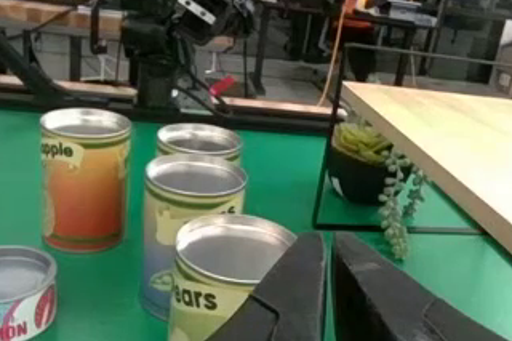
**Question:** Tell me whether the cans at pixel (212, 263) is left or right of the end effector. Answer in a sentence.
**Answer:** The side of the gripper that the cans at pixel (212, 263) is on is the left.

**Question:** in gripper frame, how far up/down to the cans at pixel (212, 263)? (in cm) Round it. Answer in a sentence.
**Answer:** The TCP, moving up or down in the end effector's frame to center on the cans at pixel (212, 263), needs to go 8cm down.

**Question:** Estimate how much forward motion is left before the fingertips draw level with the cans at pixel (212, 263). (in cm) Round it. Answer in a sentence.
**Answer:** Only counting the approach direction, the cans at pixel (212, 263) is forward of the fingertip plane by 14cm.

